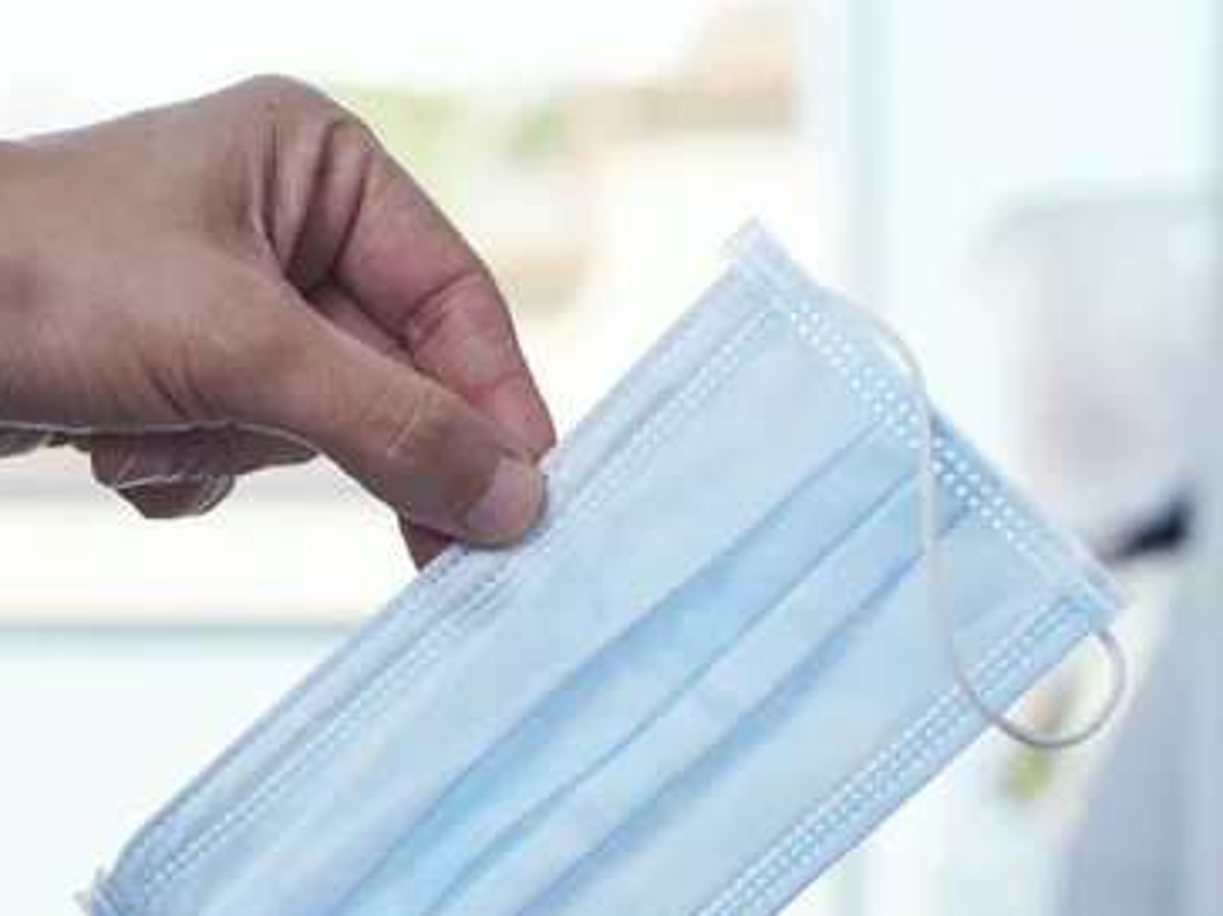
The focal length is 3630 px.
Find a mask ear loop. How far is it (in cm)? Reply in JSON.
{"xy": [938, 564], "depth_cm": 66.0}
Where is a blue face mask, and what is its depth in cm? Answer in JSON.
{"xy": [591, 752], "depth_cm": 67.5}
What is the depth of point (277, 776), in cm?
67.7
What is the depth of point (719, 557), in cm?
67.2
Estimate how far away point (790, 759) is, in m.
0.668
